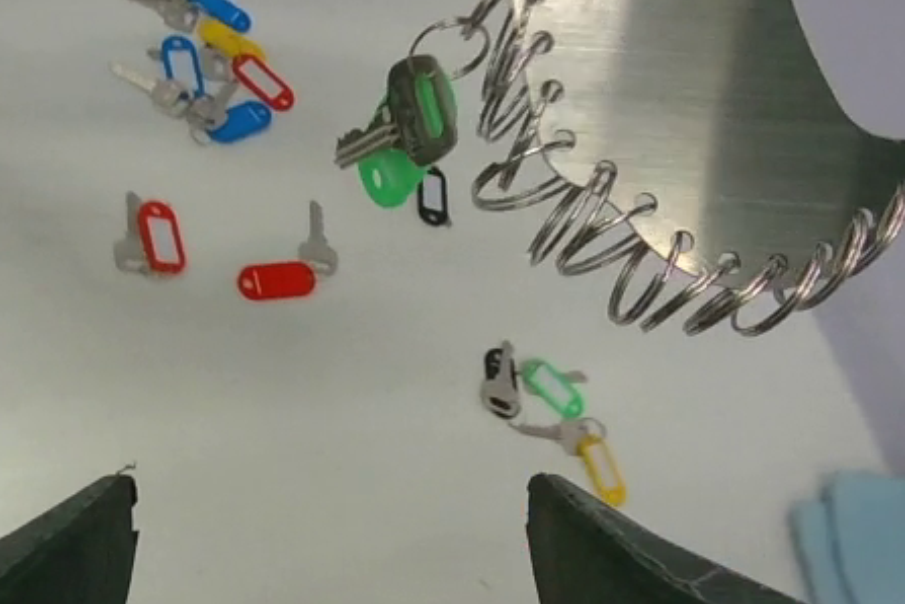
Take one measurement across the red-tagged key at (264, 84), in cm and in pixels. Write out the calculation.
True span ≈ 4.7 cm
Endpoints: (238, 58), (288, 108)
Apparent span = √((288 − 238)² + (108 − 58)²) = 71 px
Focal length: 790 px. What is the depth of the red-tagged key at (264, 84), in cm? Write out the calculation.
Distance from the camera = focal length × true span / apparent span = 790 × 4.7 / 71 = 52.3 cm
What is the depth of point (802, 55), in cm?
14.3
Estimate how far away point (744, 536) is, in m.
0.530
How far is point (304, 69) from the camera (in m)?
0.544
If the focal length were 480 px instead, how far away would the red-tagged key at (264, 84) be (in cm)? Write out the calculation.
Distance from the camera = focal length × true span / apparent span = 480 × 4.7 / 71 = 31.8 cm
